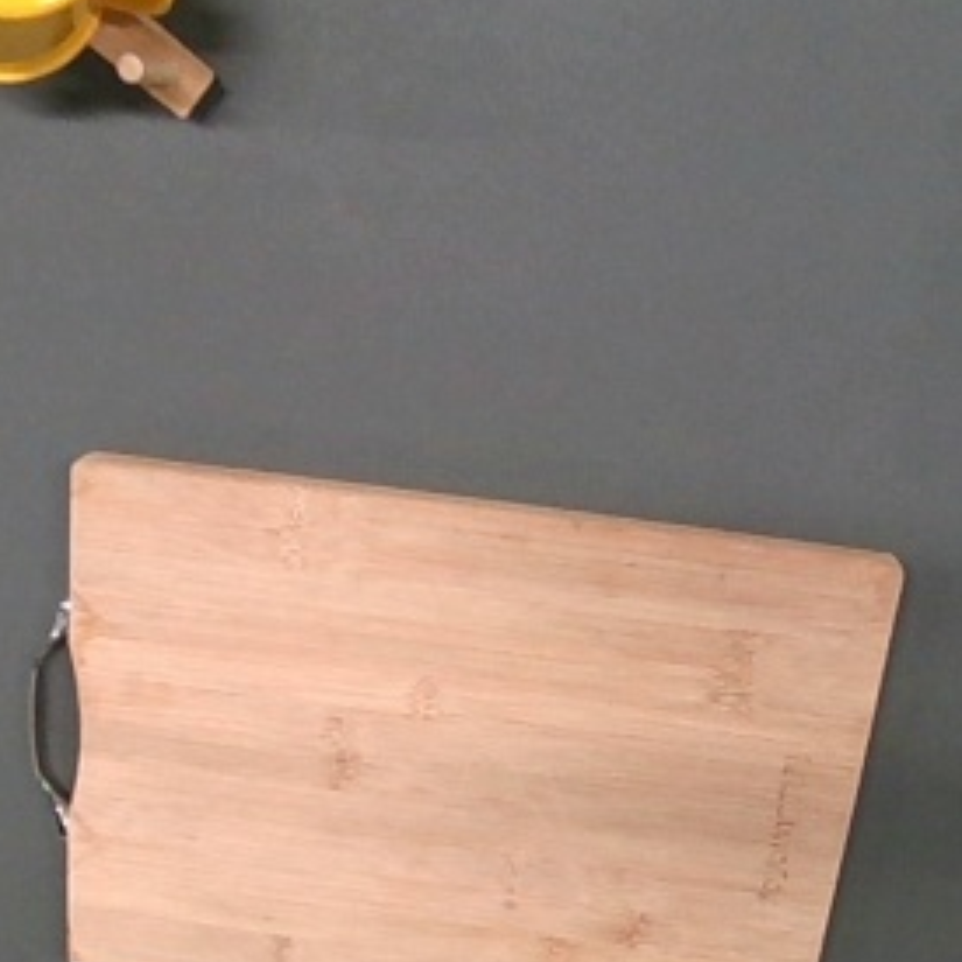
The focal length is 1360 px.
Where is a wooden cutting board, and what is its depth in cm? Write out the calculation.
Position in the image: (484, 767)
Endpoints: (81, 714), (847, 815)
Span in the image = sqrt((847 - 81)^2 + (815 - 714)^2) = 773 px
Real span ≈ 32.2 cm
Depth = focal length * real span / span in the image = 1360 * 32.2 / 773 = 56.7 cm
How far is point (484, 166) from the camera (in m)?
0.50
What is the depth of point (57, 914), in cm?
61.6
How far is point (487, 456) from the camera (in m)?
0.53
